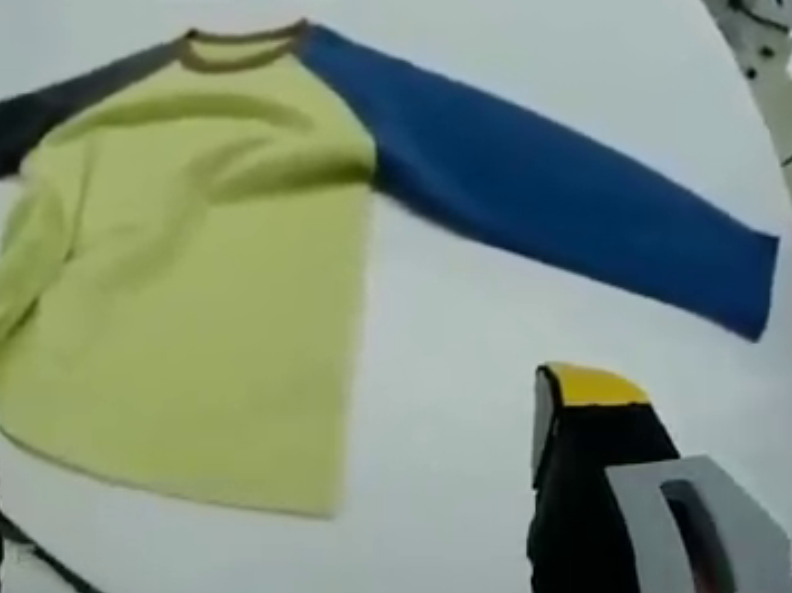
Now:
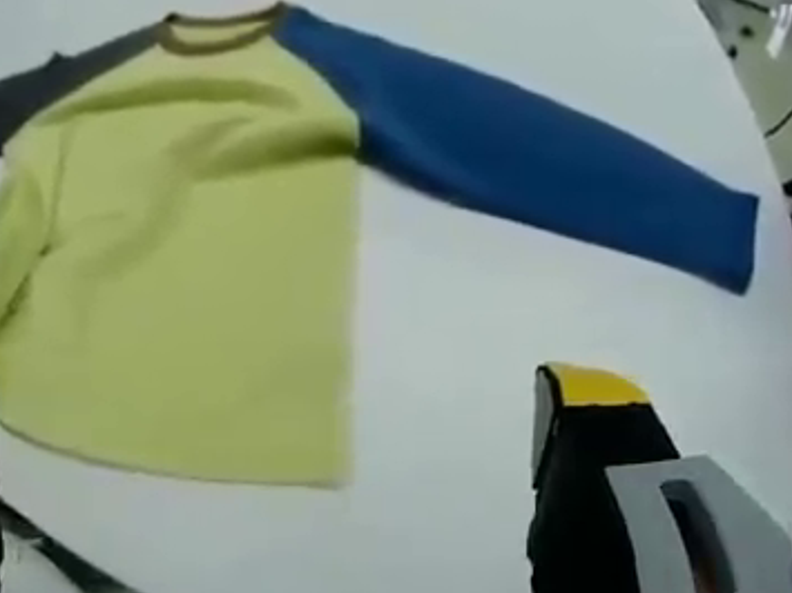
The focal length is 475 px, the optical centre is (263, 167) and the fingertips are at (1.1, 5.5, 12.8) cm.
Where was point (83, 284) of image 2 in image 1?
[98, 295]
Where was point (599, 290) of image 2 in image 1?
[610, 329]
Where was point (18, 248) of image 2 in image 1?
[37, 260]
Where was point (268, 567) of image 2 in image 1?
[258, 588]
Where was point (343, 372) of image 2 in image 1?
[344, 396]
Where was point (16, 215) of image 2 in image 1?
[35, 228]
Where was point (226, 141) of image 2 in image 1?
[242, 162]
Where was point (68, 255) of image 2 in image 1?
[86, 265]
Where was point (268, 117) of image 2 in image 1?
[285, 138]
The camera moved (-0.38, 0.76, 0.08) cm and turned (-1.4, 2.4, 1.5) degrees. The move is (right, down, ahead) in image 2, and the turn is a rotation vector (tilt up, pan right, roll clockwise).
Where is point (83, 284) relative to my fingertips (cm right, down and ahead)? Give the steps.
Same point in image 1: (98, 295)
Lens distortion: too large to triangulate
Estimated depth ~ 27.9 cm
Right of the camera ~ -11.4 cm
Down from the camera ~ 7.4 cm
From the fingertips = (right, down, depth) - fingertips = (-11.4, 7.4, 27.9) - (1.1, 5.5, 12.8) = (-12.5, 1.9, 15.1) cm
Between the fingers? no
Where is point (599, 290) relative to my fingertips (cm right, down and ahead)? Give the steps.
Same point in image 1: (610, 329)
Lens distortion: too large to triangulate
Estimated depth ~ 21.1 cm
Right of the camera ~ 18.9 cm
Down from the camera ~ 7.0 cm
From the fingertips = (right, down, depth) - fingertips = (18.9, 7.0, 21.1) - (1.1, 5.5, 12.8) = (17.8, 1.5, 8.3) cm
Between the fingers? no
